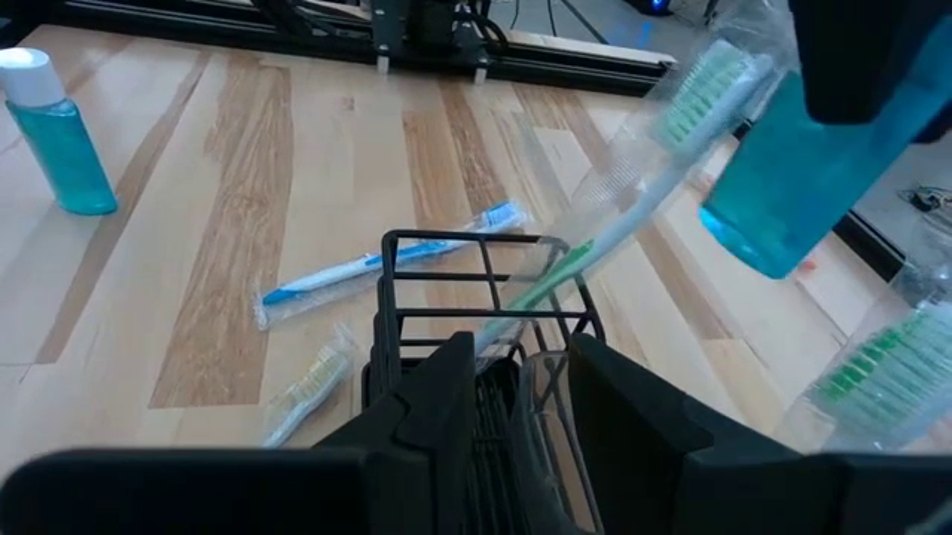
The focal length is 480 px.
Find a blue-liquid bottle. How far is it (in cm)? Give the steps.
Pixel: (40, 106)
Endpoints: (30, 145), (80, 118)
Span in the image = √((80 - 30)² + (145 - 118)²) = 57 px
True span ≈ 3.0 cm
Depth = focal length × true span / span in the image = 480 × 3.0 / 57 = 25.3 cm
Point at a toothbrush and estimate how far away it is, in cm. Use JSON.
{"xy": [729, 73], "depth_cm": 11.5}
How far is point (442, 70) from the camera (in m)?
0.532
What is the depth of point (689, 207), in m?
0.437
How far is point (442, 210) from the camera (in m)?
0.361
